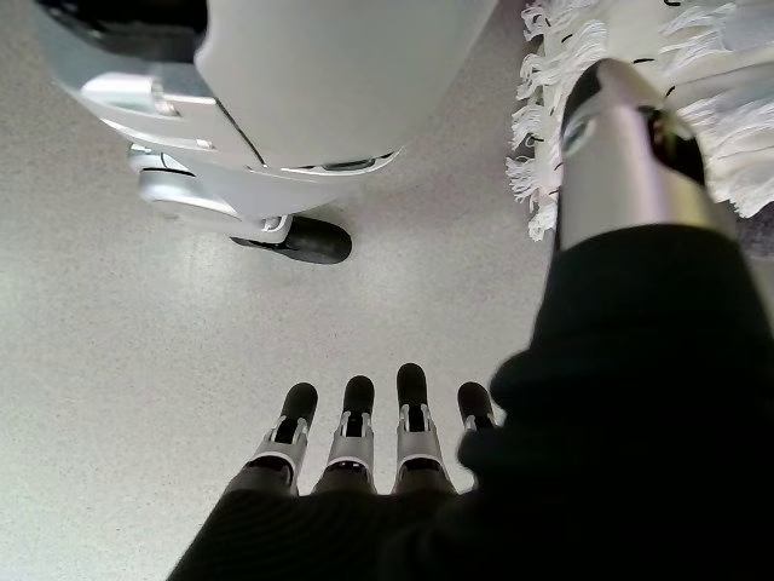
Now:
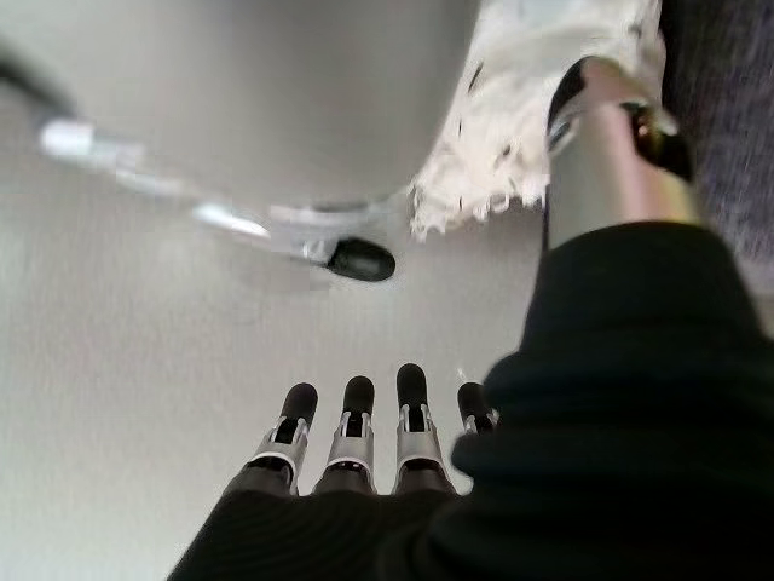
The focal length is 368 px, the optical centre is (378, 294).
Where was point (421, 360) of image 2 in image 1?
hidden
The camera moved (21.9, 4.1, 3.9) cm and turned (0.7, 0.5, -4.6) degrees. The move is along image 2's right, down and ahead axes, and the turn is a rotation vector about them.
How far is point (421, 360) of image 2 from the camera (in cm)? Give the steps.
Same point in image 1: hidden, so can't triangulate
Estimated depth ≈ 63.7 cm
